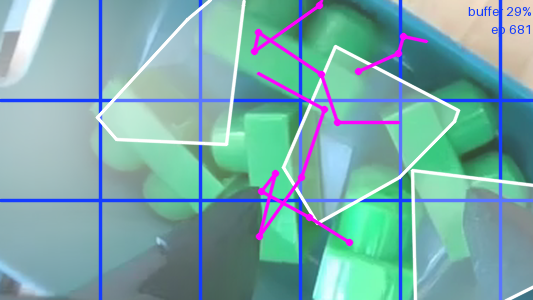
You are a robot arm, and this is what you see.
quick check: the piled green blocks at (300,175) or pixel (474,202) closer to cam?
The nearer one is pixel (474,202).
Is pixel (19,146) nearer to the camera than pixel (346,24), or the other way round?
pixel (346,24)
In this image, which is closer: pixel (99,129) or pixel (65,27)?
Pixel (65,27) is the nearer one.
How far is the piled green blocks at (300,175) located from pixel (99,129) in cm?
roughly 9.2 cm
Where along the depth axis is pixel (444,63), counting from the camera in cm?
It's about 16.9 cm away.
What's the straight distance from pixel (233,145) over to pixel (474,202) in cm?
Close to 10.8 cm.
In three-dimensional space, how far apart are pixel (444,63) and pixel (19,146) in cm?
Best guess: 16.6 cm.
